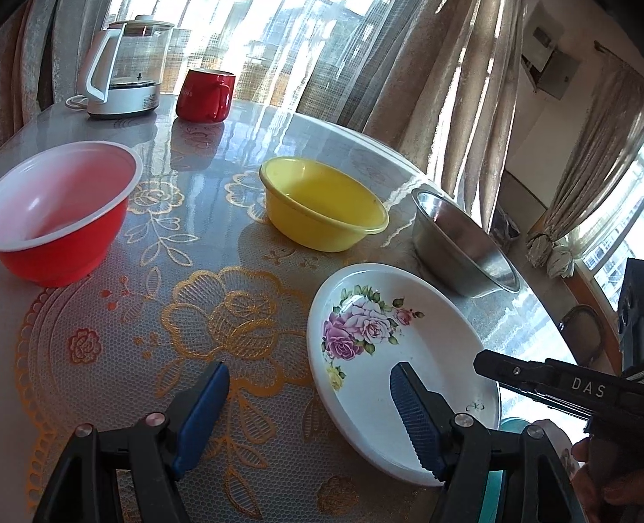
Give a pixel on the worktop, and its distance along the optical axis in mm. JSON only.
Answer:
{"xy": [233, 131], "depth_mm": 371}

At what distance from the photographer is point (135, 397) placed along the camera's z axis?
88 millimetres

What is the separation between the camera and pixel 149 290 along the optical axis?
0.131 metres

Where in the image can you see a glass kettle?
(125, 69)

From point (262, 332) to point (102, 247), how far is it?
0.106m

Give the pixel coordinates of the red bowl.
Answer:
(57, 214)

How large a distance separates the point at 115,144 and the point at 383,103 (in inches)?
38.19

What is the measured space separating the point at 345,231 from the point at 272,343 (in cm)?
9.4

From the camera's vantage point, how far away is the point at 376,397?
0.456ft

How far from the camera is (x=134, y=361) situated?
99mm

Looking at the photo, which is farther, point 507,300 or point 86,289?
point 507,300

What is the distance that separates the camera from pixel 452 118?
842 mm

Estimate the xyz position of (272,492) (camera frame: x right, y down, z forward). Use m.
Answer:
(-0.021, 0.099, 0.083)

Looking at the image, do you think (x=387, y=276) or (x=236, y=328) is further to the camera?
(x=387, y=276)

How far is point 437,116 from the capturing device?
0.813 metres

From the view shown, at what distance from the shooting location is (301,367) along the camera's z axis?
0.139 metres

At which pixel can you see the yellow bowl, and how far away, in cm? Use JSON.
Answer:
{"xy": [322, 204], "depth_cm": 26.6}

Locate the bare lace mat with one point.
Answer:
(158, 336)

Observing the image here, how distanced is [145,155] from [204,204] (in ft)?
0.385

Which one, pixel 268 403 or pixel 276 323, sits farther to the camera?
pixel 276 323

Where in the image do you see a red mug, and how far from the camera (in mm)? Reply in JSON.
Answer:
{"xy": [204, 95], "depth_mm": 313}

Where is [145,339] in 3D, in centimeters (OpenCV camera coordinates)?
(-8.9, 3.7, 11.0)

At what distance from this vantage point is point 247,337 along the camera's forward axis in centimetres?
13.8
